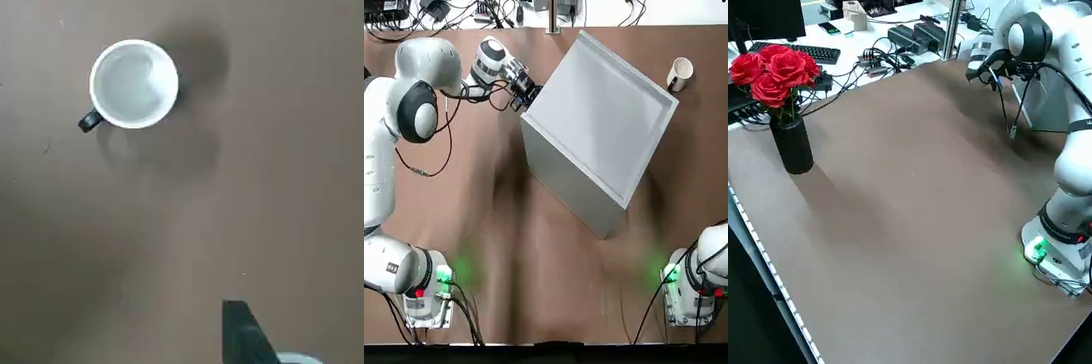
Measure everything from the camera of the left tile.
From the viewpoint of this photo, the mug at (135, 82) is 561 mm away.
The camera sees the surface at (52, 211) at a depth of 579 mm.
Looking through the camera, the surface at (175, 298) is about 624 mm away.
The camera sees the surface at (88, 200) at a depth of 583 mm.
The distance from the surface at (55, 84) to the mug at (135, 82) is 101 mm.
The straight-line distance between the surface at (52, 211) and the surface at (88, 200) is 49 mm.
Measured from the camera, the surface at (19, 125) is 553 mm away.
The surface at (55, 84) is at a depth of 551 mm.
